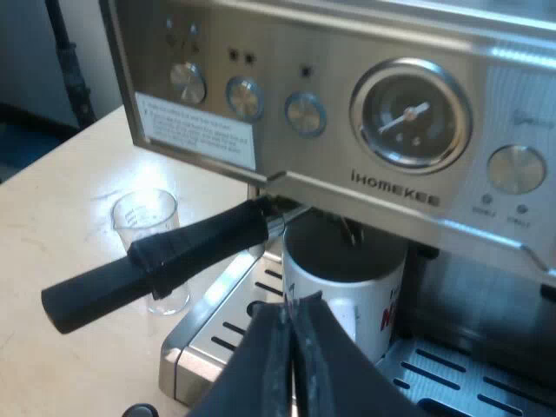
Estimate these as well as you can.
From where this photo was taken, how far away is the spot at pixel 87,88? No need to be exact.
1230 mm
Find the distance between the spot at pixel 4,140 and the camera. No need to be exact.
2163 mm
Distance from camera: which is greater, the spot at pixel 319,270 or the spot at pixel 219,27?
The spot at pixel 319,270
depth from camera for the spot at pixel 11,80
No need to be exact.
2082 mm
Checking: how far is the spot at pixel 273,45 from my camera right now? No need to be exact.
214 mm
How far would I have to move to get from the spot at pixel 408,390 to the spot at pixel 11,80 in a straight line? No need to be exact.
2164 mm
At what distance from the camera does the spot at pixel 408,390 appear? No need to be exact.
371 mm
